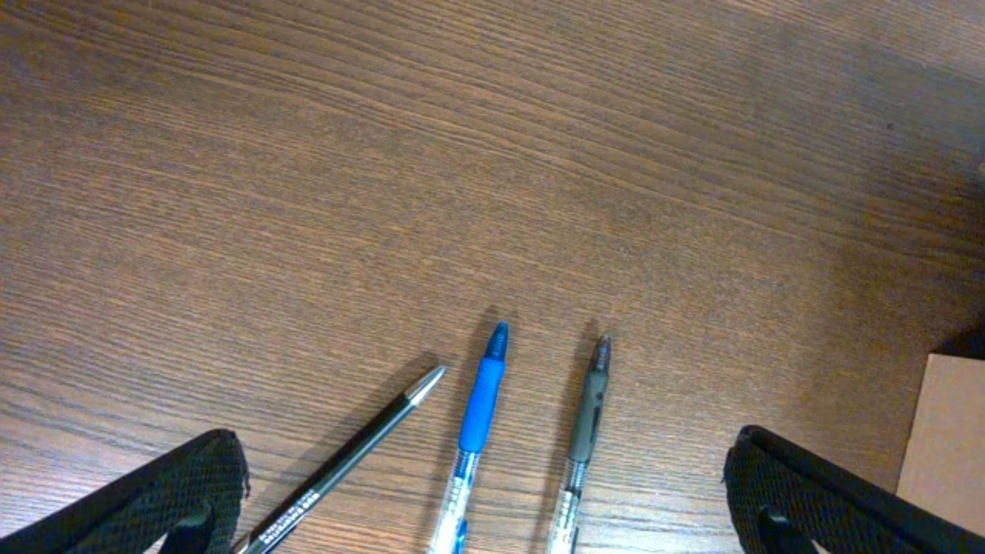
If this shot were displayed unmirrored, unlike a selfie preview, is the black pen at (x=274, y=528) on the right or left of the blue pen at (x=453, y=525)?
left
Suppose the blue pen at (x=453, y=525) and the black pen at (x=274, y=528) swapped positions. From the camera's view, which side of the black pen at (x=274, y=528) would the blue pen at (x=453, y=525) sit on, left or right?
left
